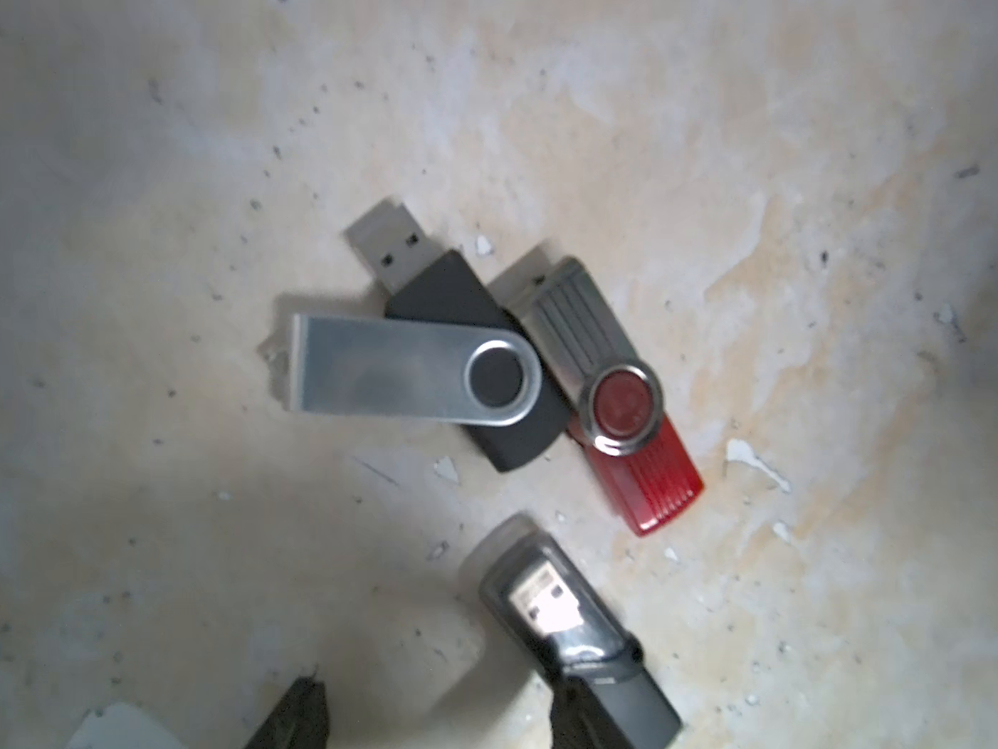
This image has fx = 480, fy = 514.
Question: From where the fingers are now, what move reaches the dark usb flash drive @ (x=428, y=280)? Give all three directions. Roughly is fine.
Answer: Left 0 cm, up 7 cm, forward 3 cm.

